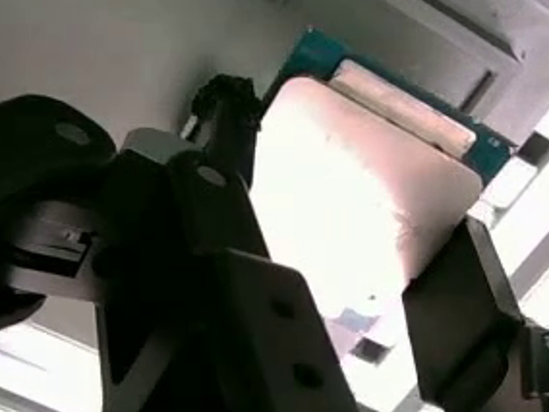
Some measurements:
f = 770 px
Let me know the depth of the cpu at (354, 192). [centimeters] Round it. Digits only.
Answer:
15
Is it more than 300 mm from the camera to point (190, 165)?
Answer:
no
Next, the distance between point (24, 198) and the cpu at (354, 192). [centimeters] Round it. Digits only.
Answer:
7
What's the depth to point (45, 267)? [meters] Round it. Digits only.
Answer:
0.11
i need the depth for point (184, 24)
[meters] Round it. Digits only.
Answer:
0.18
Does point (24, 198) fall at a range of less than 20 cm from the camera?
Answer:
yes
